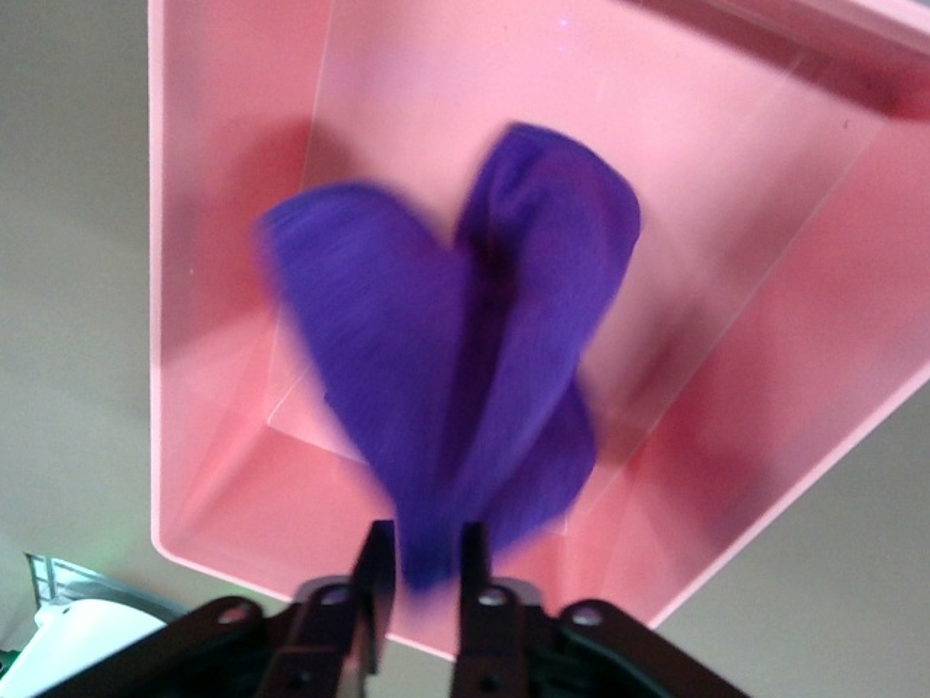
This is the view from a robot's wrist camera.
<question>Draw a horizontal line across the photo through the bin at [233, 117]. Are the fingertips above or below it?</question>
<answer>In the photo, the fingertips are below the bin at [233, 117].</answer>
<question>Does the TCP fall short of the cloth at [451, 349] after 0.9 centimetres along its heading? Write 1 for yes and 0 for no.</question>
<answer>1</answer>
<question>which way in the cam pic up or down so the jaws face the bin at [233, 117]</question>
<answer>Up.</answer>
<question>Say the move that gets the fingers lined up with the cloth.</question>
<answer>Right 1 centimetre and up 6 centimetres.</answer>
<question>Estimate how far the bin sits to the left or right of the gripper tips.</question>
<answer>Left 7 centimetres.</answer>
